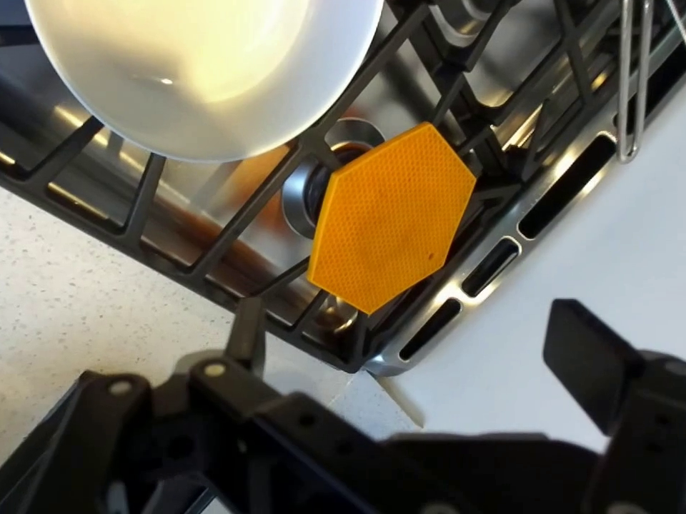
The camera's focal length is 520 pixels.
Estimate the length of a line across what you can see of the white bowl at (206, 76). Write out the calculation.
Real span ≈ 15.1 cm
Opposite edges: (63, 80), (350, 80)
Span in the image = 350 - 63 = 287 px
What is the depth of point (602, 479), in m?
0.07
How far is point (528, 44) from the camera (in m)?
0.48
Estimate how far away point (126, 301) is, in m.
0.43
